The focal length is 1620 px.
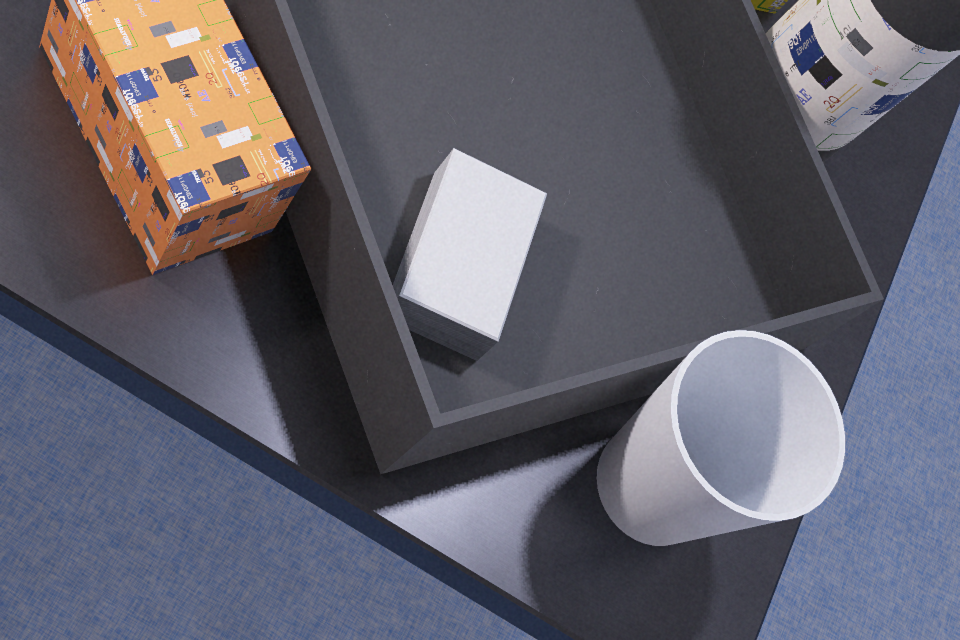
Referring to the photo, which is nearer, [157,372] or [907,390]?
[157,372]

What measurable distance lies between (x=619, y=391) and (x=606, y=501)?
5.5cm

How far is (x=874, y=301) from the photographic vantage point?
819 mm

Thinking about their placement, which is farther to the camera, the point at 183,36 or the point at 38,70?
the point at 38,70

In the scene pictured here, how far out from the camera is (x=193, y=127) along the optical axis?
71.6 cm

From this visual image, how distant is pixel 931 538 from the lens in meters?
1.796

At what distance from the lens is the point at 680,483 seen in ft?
2.369

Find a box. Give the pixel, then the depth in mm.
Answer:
[175, 121], 714 mm

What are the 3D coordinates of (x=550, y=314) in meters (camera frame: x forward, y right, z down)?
(0.831, 0.036, -0.003)

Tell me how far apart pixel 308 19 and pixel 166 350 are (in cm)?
20.0

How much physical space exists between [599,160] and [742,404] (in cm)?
16.7

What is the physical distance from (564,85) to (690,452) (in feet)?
0.698

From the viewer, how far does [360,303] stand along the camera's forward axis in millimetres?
744

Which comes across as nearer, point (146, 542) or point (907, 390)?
point (146, 542)

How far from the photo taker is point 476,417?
718mm

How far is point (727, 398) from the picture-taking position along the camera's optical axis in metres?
0.792

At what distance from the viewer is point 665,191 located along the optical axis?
88.6 centimetres

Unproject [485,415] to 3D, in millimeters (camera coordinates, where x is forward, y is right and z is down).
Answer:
(721, 2, 42)
